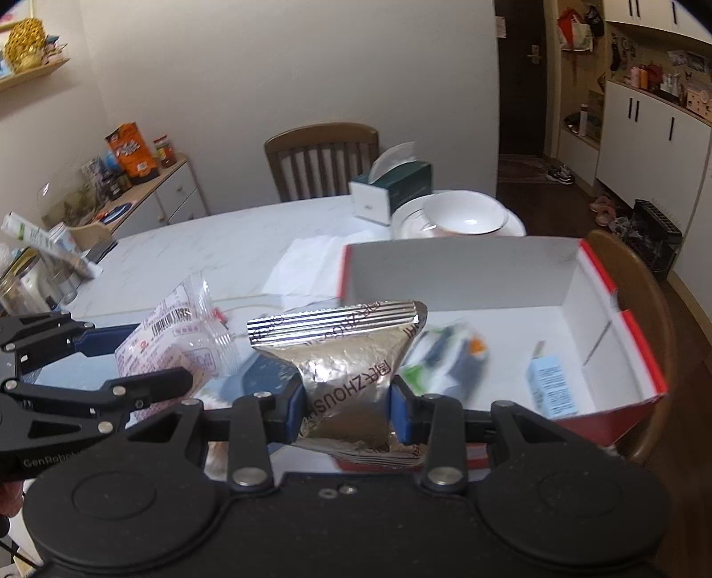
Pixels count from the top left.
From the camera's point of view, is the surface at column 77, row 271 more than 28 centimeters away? Yes.
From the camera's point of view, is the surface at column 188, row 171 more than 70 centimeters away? Yes.
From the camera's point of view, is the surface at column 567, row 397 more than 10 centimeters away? Yes.
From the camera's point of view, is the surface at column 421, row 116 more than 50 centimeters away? Yes.
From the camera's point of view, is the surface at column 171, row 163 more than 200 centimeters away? No.
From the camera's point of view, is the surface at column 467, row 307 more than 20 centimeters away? Yes.
